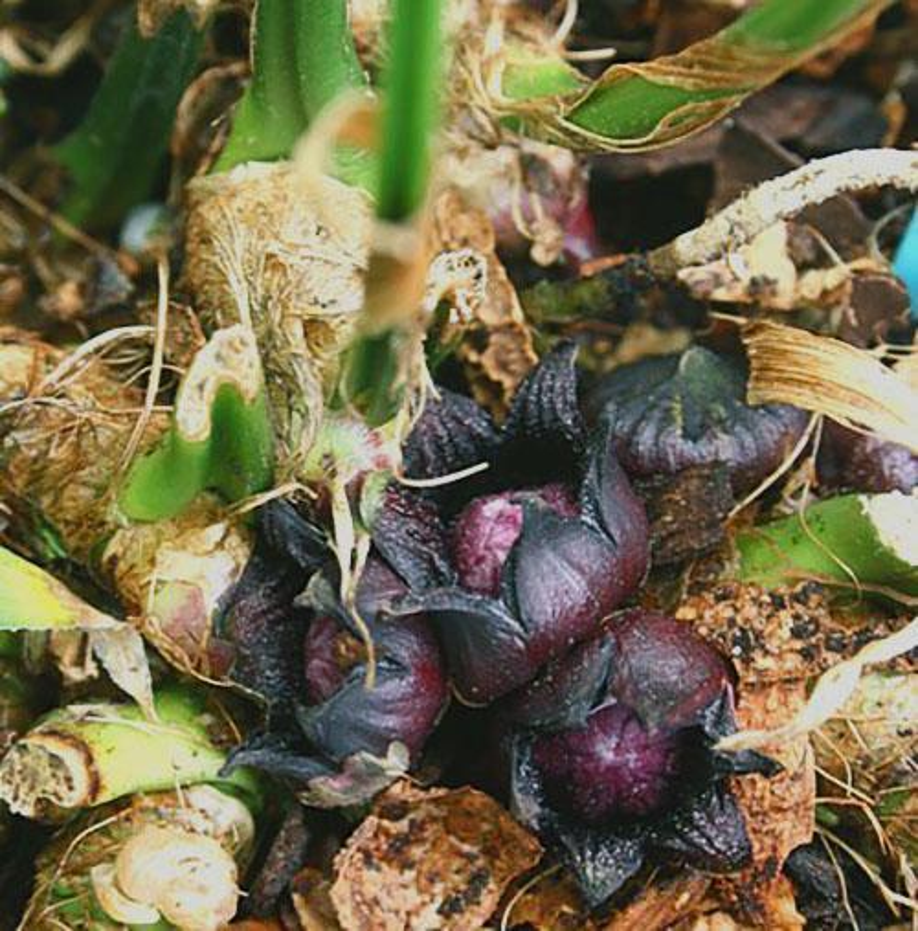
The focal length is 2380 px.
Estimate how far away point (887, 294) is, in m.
0.225
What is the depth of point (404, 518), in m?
0.193
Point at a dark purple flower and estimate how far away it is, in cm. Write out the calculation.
Position in the image: (513, 531)
Opposite edges: (491, 700), (553, 351)
Apparent span = √((553 − 491)² + (700 − 351)²) = 354 px
Actual span ≈ 2.8 cm
Distance from the camera = focal length × actual span / apparent span = 2380 × 2.8 / 354 = 18.8 cm
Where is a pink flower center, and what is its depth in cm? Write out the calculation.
Position in the image: (610, 766)
Opposite edges: (538, 768), (683, 766)
Apparent span = √((683 − 538)² + (768 − 766)²) = 145 px
Actual span ≈ 1.1 cm
Distance from the camera = focal length × actual span / apparent span = 2380 × 1.1 / 145 = 18.1 cm
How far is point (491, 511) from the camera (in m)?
0.192
